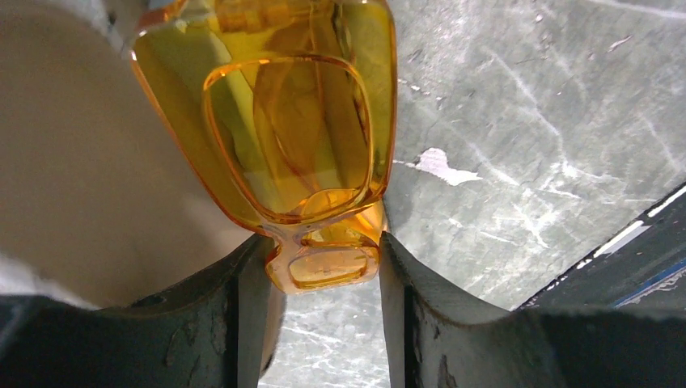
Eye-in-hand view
**Which is the more distant of the point at (284, 186) and the point at (564, 149)?
a: the point at (564, 149)
b: the point at (284, 186)**
a

**Which is nearer to the camera, would you say: the point at (16, 44) or the point at (660, 246)?
a: the point at (16, 44)
b: the point at (660, 246)**
a

**Of the point at (458, 373) and the point at (640, 30), which is a longer way from the camera?
a: the point at (640, 30)
b: the point at (458, 373)**
a

**From where this photo was taken, how far away is the point at (479, 155)?
a: 22.6 cm
b: 15.6 cm**
b

